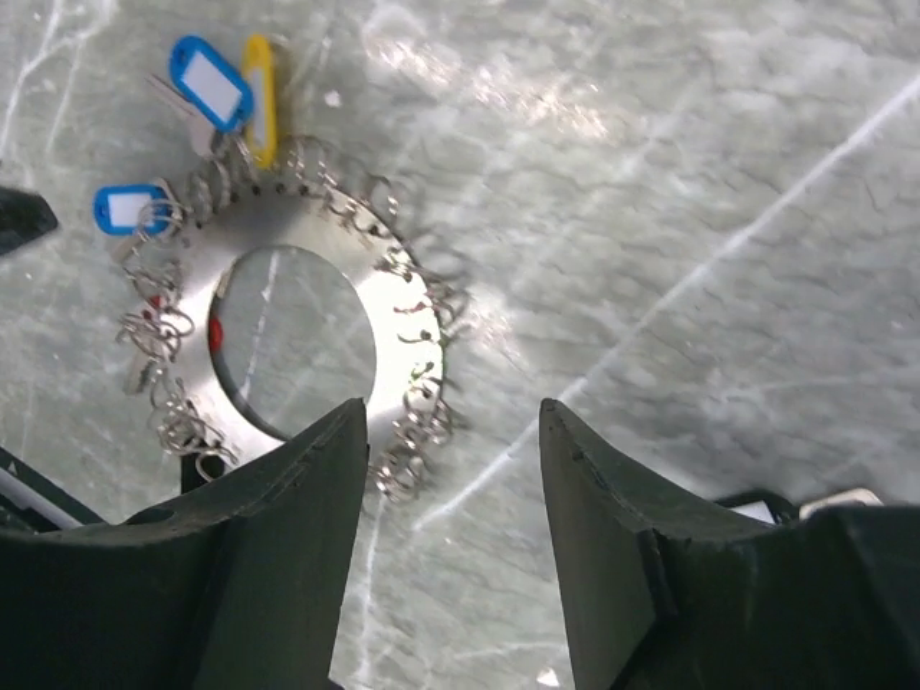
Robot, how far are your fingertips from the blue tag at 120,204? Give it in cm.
20.6

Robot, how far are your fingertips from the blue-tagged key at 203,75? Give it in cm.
18.0

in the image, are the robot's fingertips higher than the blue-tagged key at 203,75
no

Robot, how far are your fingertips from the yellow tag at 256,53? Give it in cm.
16.1

